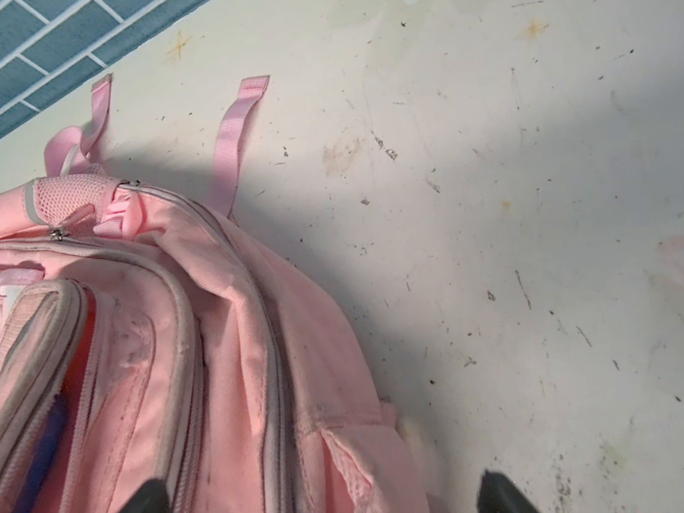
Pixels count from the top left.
### To push the bag at (132, 351) off the nearer of the photo's left and right edges, which side of it do I poke, right or left?
right

### To grab the bag at (132, 351), should the gripper move toward the right or left side of the image?
left

